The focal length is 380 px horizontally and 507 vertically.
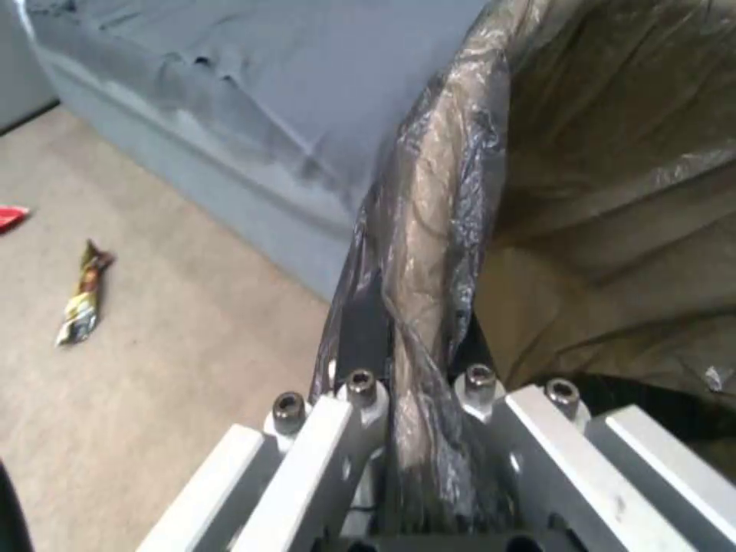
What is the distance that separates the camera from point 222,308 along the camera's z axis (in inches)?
28.83

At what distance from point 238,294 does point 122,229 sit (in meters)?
0.391

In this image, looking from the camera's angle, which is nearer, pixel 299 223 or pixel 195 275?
pixel 299 223

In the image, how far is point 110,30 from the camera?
2.376ft

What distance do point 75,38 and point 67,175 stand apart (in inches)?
14.76

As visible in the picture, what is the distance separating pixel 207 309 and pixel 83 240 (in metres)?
0.428

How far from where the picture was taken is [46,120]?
128.9 cm

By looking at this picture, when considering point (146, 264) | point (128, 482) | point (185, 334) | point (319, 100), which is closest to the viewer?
point (319, 100)

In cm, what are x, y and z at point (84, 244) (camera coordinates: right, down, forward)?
(-67.1, -6.9, 89.9)

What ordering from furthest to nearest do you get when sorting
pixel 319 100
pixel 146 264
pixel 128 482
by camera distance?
1. pixel 146 264
2. pixel 128 482
3. pixel 319 100

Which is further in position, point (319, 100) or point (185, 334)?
point (185, 334)

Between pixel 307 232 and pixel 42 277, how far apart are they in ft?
2.213

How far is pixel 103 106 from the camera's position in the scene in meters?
0.961

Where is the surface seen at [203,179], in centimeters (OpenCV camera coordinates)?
(-33.7, -16.2, 78.4)

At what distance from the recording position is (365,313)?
123mm

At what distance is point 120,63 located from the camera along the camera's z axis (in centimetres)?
72.4

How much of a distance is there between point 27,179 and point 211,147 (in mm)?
844

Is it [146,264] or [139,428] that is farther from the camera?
[146,264]

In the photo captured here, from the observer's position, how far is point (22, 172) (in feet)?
3.641

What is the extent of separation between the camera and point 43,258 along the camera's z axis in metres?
0.884

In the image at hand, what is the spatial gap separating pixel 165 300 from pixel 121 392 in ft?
0.543

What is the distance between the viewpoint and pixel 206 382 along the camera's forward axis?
0.638m

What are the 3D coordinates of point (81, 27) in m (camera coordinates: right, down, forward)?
(-0.591, -0.400, 0.783)
